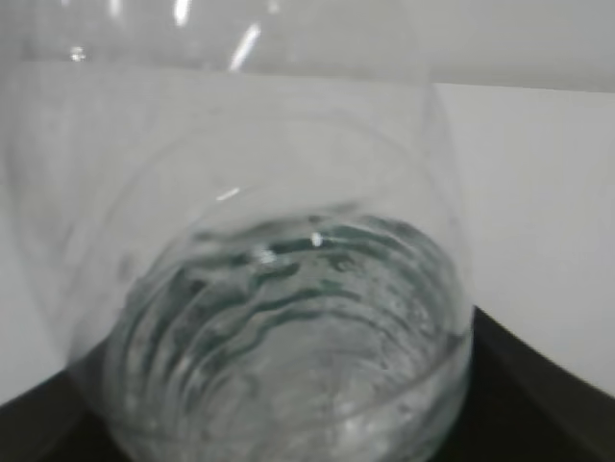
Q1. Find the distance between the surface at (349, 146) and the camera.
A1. Looks like 30.4 centimeters.

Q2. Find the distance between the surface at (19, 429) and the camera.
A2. Looks like 6.6 centimeters.

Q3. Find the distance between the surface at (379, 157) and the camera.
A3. Looks like 29.0 centimeters.

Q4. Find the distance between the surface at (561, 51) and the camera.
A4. Looks like 31.7 centimeters.

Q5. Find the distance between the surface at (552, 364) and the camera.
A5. Looks like 8.5 centimeters.

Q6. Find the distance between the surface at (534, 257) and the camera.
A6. Looks like 20.0 centimeters.

